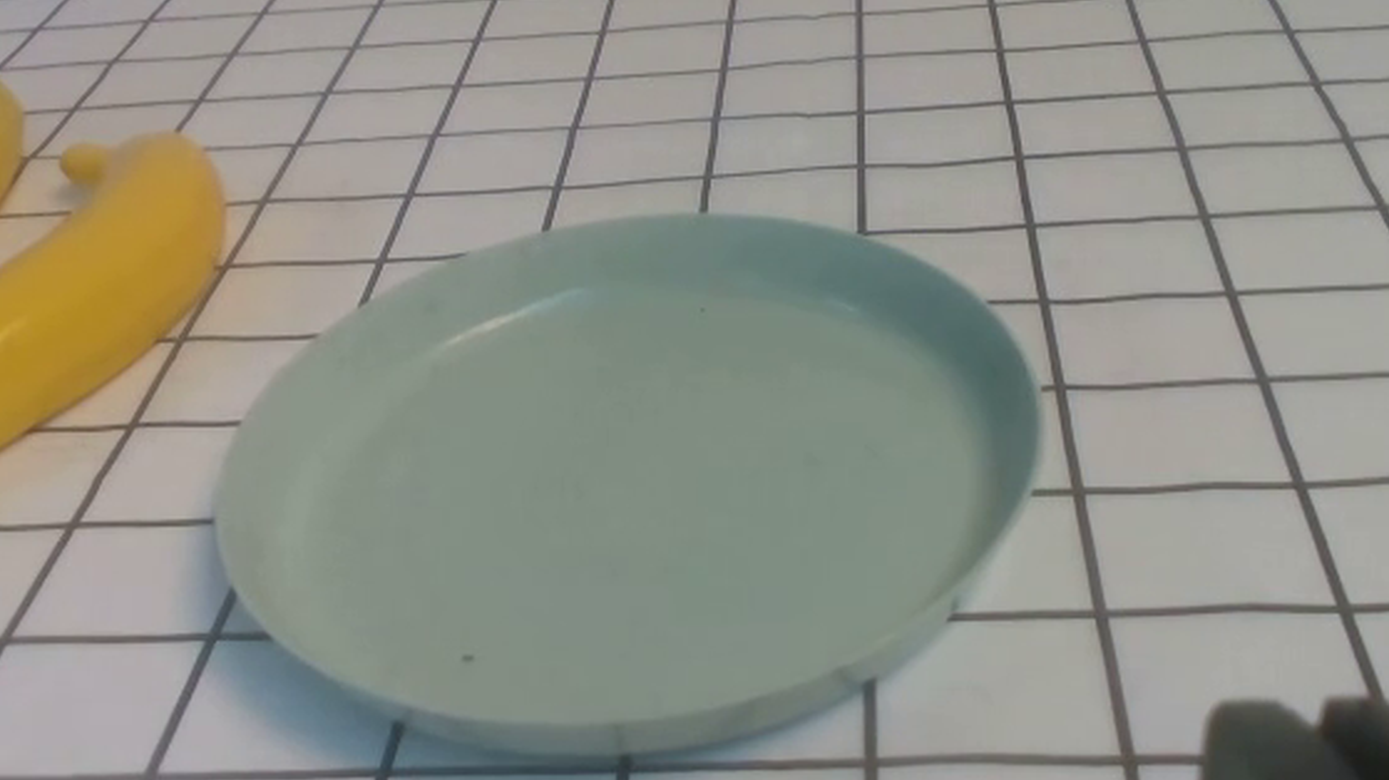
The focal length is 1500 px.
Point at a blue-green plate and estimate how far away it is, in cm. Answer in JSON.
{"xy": [627, 443], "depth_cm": 37.3}
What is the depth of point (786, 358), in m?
0.392
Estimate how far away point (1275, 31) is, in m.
0.523
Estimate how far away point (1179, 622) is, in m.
0.319
